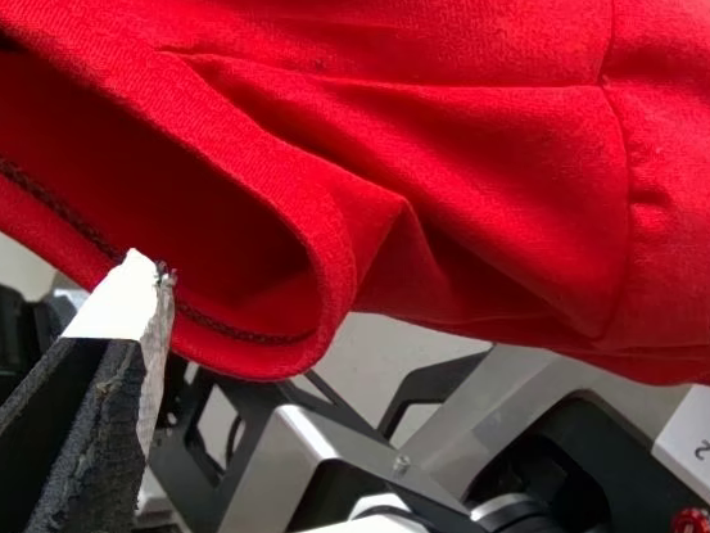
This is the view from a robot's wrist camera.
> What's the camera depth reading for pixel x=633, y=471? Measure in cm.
57.9 cm
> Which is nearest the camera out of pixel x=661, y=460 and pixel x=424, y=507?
pixel x=424, y=507
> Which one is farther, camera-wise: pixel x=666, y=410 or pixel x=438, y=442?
pixel x=438, y=442
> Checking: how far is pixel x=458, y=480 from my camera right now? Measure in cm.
68.8 cm
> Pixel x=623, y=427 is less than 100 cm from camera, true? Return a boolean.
true
